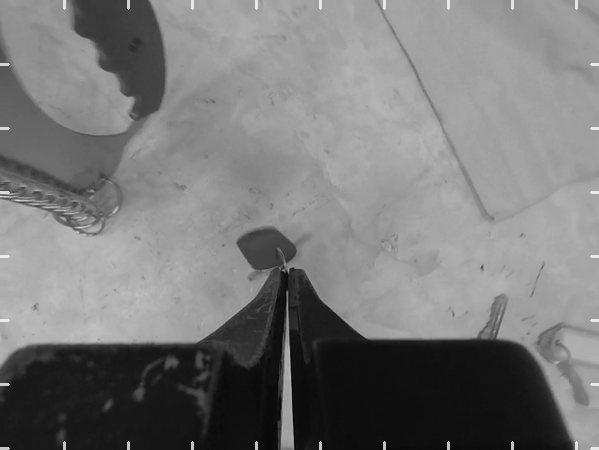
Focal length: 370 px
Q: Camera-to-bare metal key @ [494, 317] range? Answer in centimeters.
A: 22.7 cm.
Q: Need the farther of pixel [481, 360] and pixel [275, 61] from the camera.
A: Pixel [275, 61].
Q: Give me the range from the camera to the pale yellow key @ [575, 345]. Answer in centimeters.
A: 22.8 cm.
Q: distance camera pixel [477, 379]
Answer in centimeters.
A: 3.2 cm.
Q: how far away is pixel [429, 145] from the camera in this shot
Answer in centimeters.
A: 23.0 cm.
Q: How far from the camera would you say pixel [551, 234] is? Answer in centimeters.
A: 23.6 cm.
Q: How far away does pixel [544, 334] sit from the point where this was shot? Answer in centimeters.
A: 23.0 cm.
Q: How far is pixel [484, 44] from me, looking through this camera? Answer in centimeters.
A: 23.5 cm.
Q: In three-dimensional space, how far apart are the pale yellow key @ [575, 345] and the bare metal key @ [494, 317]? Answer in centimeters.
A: 5.6 cm.
